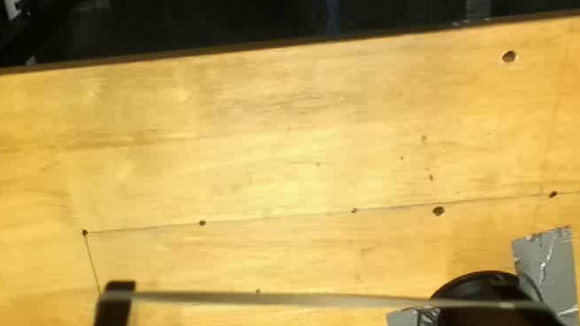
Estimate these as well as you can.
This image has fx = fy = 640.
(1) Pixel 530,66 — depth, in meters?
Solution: 0.516 meters
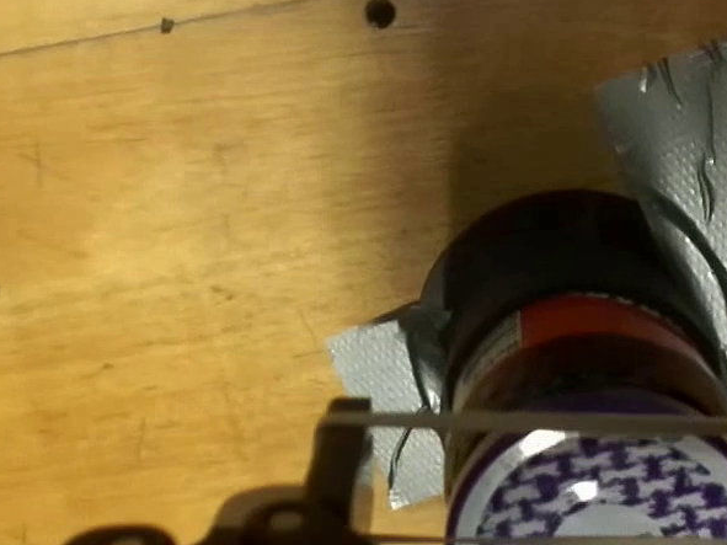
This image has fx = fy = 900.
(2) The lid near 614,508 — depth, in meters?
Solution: 0.173 meters
